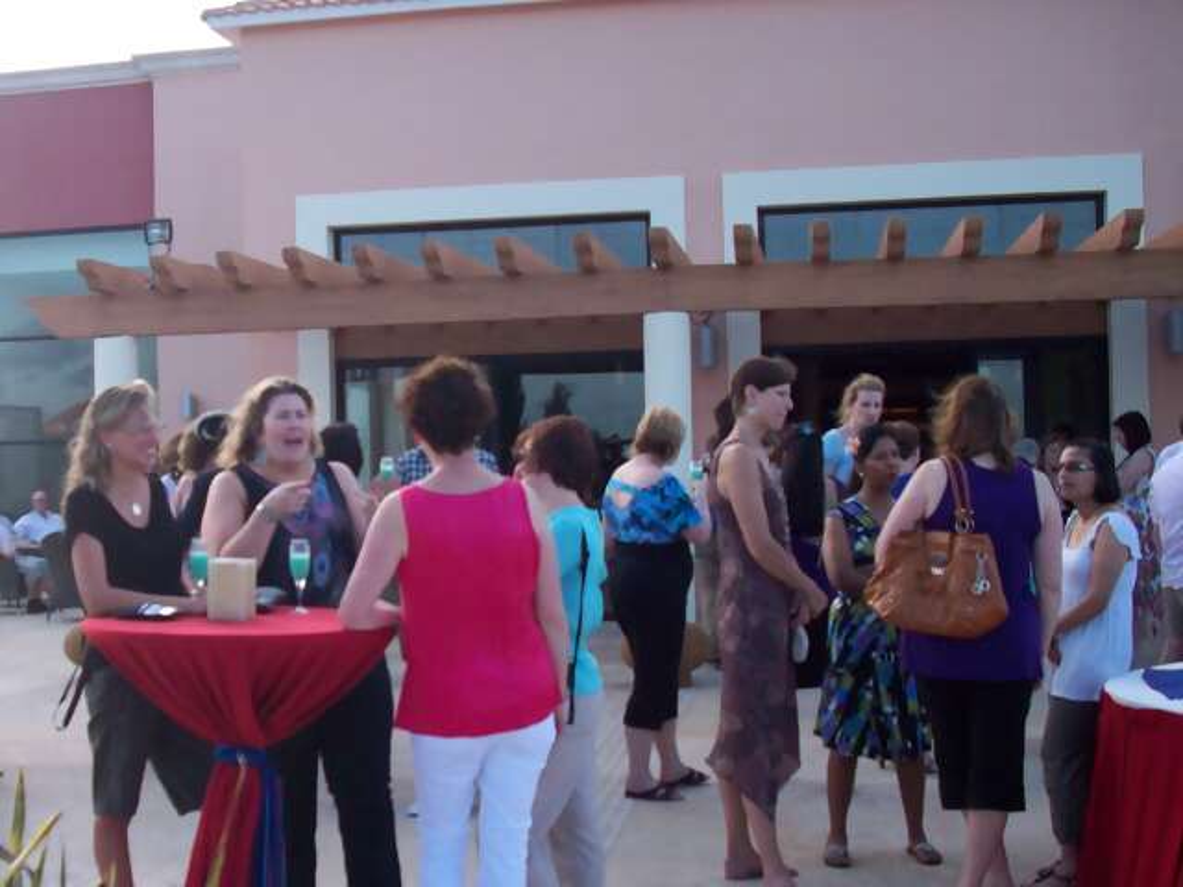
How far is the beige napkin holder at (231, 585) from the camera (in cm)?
297.0
